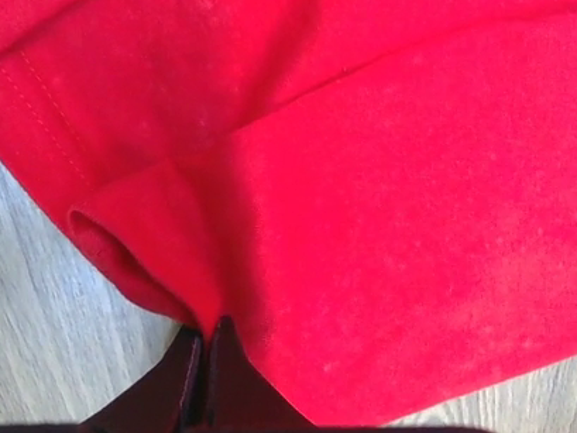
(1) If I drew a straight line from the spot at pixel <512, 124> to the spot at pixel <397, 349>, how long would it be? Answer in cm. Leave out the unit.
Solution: 7.5
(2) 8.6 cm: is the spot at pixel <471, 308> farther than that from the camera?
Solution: yes
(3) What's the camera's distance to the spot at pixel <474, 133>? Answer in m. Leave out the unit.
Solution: 0.164
